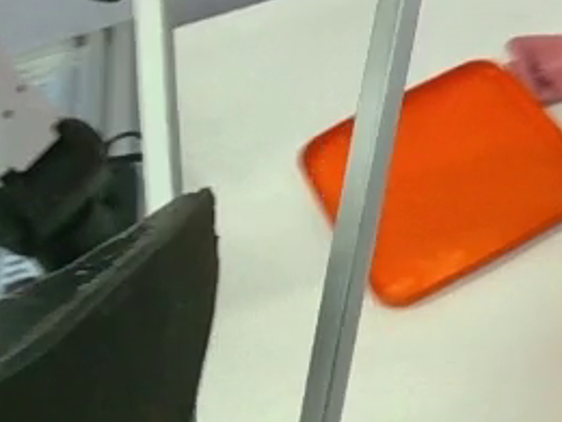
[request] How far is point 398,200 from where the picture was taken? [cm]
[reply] roughly 70.6 cm
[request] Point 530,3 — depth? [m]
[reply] roughly 0.807 m
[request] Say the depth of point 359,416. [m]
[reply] roughly 0.610 m
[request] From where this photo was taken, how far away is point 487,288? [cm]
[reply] roughly 63.7 cm
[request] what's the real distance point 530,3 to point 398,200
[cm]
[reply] roughly 24.4 cm
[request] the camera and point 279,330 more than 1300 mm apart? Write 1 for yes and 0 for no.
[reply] 0
